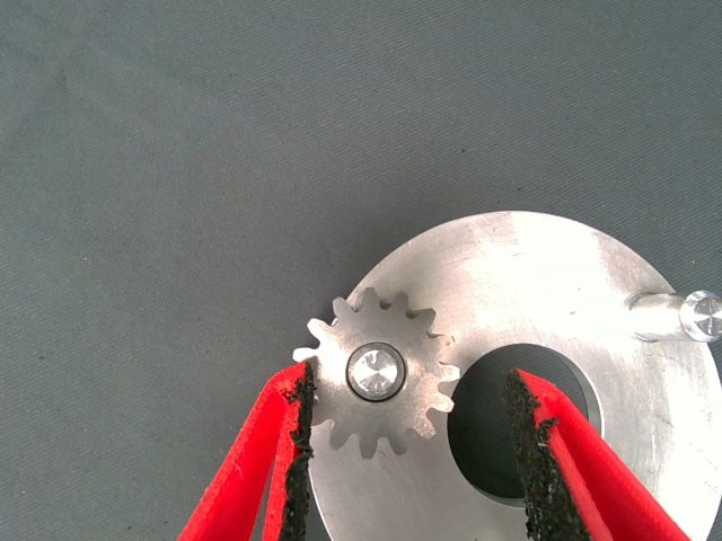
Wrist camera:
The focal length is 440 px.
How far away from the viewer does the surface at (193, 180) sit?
14.3 cm
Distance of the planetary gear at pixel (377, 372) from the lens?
9.5 cm
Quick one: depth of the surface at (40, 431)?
13.1 cm
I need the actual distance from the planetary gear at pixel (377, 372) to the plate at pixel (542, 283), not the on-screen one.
7.1 cm
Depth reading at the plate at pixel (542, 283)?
13.8 cm
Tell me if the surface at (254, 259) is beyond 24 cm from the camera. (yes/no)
No
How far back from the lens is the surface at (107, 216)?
13.9 cm
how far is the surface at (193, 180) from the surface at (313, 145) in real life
4.1 cm
